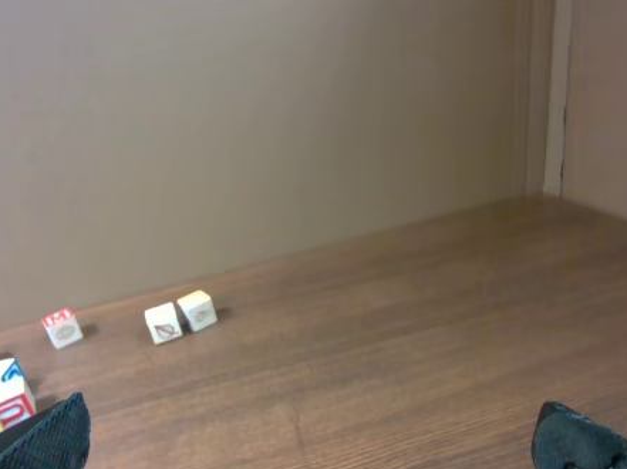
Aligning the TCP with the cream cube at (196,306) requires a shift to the left.
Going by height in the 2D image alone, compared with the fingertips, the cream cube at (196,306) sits higher.
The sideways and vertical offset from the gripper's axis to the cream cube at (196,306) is 0.126 meters left and 0.187 meters down.
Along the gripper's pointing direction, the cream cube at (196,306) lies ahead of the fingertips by 0.358 meters.
